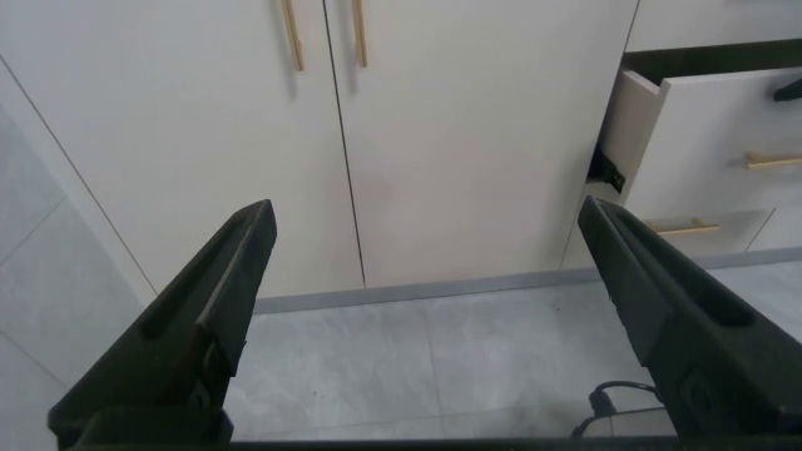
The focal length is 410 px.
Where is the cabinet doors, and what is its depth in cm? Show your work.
Pixel: (476, 125)
Opposite edges: (348, 143), (594, 143)
Size in the image = 594 − 348 = 246 px
Actual size ≈ 41.0 cm
Depth = focal length × actual size ÷ size in the image = 410 × 41.0 ÷ 246 = 68.3 cm
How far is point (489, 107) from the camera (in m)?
0.619
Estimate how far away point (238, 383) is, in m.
0.821
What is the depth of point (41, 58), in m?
0.500
